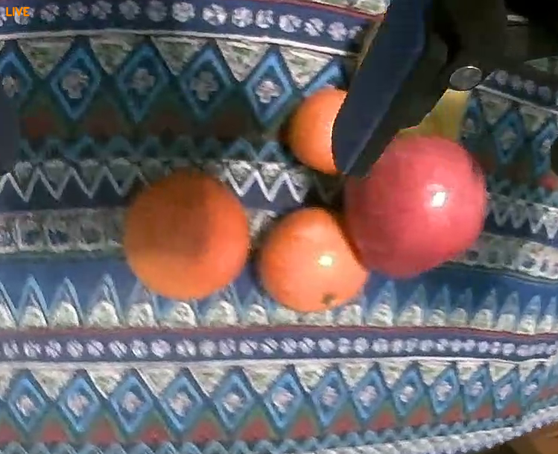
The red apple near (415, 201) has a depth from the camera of 20 cm.
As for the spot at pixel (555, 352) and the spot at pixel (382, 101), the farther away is the spot at pixel (555, 352).
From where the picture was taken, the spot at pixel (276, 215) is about 28 cm away.
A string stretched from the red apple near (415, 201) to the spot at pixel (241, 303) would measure 14 cm.
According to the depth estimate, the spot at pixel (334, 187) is 29 cm from the camera.
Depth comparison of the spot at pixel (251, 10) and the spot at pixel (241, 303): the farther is the spot at pixel (241, 303).
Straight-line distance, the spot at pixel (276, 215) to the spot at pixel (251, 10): 12 cm.
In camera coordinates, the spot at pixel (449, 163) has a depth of 20 cm.
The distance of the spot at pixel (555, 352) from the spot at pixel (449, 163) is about 30 cm.
